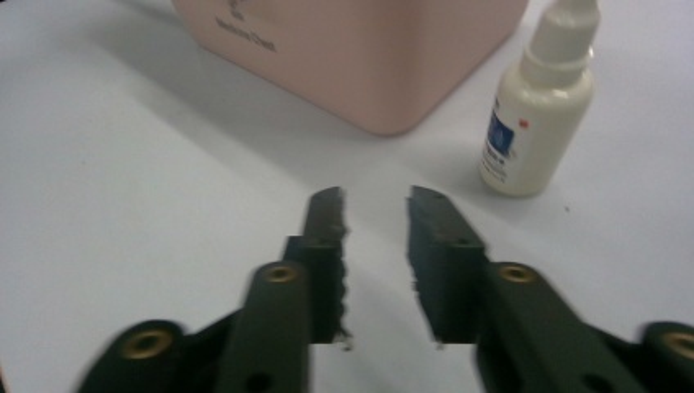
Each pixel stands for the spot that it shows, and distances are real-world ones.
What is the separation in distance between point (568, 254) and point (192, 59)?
27.2 centimetres

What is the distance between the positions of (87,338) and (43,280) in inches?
1.77

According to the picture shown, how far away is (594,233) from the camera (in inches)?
5.62

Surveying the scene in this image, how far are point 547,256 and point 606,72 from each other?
12.7 centimetres

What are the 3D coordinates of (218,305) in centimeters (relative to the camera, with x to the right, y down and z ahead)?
(-5.2, 4.5, 14.6)

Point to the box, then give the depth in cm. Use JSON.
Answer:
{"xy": [367, 56], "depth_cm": 14.9}

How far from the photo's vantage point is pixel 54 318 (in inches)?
6.05

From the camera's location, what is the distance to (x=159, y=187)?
192 millimetres

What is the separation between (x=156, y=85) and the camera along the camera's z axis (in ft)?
0.826

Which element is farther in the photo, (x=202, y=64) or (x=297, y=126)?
(x=202, y=64)

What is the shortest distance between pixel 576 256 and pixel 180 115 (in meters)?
0.229

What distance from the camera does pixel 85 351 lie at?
14.3cm

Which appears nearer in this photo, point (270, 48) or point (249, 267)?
point (249, 267)

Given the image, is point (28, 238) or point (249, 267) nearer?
point (249, 267)

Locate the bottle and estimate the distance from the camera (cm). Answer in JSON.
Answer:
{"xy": [536, 115], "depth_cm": 12.3}

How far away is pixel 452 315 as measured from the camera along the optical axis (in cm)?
7.7

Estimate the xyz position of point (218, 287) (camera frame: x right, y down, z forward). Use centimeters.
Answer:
(-5.5, 3.9, 15.2)

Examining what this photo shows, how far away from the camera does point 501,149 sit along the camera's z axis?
0.142m

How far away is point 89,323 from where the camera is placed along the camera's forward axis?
15.0 cm
